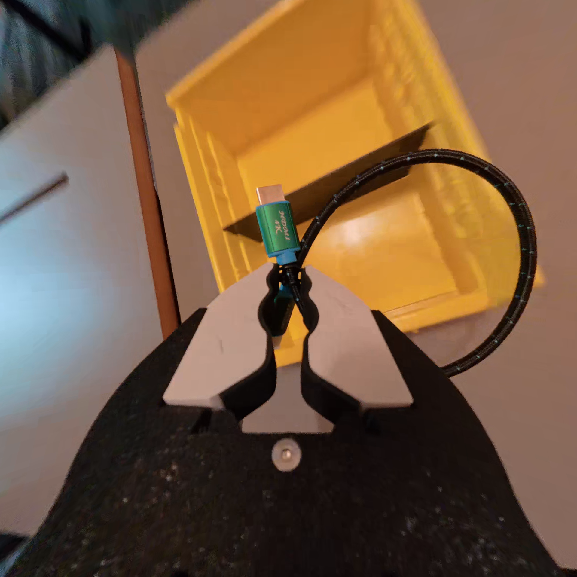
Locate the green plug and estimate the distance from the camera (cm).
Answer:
[277,229], 13.2 cm

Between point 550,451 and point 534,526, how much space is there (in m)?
0.069

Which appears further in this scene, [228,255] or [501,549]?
[228,255]

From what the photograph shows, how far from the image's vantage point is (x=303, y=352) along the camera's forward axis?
0.248 ft

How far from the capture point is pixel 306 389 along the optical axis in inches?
2.94

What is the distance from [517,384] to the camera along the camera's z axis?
22.5 cm

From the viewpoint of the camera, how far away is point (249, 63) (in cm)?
23.4

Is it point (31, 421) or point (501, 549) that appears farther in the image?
point (31, 421)

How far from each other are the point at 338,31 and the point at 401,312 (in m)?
0.276

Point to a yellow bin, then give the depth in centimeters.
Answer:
(343, 125), 28.3 centimeters

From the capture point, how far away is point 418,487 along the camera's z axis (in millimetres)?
45

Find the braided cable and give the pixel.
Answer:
[505,187]

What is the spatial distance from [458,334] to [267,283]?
22.7 cm

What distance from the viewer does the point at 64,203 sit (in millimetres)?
421

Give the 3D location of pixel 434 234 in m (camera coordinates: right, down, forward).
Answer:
(0.149, -0.055, 0.248)

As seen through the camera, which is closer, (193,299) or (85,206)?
(193,299)

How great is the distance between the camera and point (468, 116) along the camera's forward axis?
0.801 feet

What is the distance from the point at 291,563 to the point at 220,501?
1.5 centimetres

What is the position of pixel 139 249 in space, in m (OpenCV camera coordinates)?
(-0.220, -0.057, 0.357)

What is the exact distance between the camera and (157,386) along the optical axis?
0.066 meters
